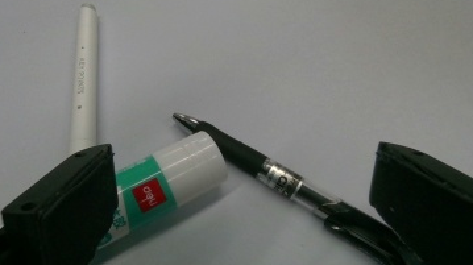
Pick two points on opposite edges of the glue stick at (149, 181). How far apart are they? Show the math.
True size ~ 2.3 cm
Edge pixels: (139, 161), (166, 213)
Apparent size = sqrt((166 - 139)**2 + (213 - 161)**2) = 59 px
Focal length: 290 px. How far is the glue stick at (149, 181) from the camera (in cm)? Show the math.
Depth = focal length * true size / apparent size = 290 * 2.3 / 59 = 11.3 cm
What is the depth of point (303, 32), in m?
0.207
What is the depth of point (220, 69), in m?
0.184
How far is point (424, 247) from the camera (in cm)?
7.4
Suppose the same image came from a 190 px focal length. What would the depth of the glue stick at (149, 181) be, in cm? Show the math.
Depth = focal length * true size / apparent size = 190 * 2.3 / 59 = 7.4 cm
